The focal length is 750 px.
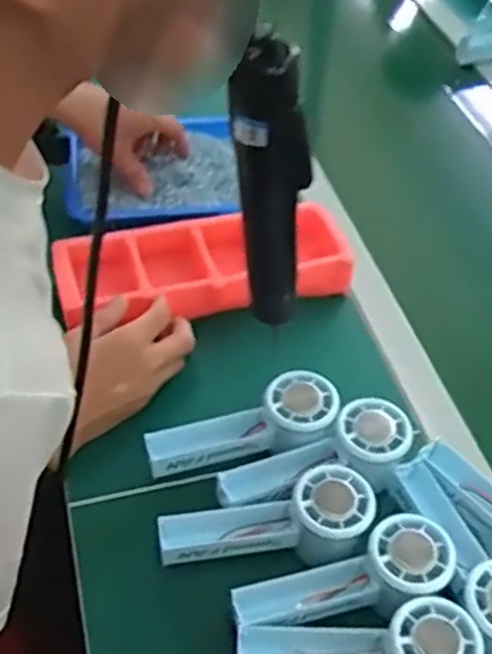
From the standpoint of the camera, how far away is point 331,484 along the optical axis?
1.745 feet

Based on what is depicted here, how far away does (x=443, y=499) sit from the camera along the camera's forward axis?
569mm

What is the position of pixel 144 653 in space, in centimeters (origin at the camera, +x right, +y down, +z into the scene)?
(-7.5, 24.2, 54.8)

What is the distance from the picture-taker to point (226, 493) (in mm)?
555

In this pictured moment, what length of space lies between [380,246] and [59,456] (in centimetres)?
154.4

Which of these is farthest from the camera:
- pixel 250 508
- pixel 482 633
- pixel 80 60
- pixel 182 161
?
pixel 182 161

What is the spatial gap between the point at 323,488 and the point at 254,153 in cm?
24.3

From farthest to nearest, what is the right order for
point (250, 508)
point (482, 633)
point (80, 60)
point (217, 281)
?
1. point (217, 281)
2. point (250, 508)
3. point (482, 633)
4. point (80, 60)

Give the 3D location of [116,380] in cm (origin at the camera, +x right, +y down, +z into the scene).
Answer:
(-10.3, 4.3, 59.3)

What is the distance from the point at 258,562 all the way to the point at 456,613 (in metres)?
0.147

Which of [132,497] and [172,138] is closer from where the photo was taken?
[132,497]

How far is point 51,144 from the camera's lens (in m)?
0.767

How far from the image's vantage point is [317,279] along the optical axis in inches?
28.29

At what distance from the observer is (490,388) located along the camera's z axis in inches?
74.34

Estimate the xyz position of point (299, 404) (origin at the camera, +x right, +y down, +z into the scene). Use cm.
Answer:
(4.2, 6.1, 58.6)

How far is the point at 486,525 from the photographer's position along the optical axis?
0.567 m

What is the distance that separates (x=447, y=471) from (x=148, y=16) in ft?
1.312

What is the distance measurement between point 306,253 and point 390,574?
335mm

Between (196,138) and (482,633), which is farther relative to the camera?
(196,138)

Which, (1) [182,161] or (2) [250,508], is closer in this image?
(2) [250,508]

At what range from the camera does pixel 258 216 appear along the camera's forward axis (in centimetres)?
46.2

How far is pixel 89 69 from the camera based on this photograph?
369 millimetres

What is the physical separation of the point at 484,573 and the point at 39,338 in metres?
0.326
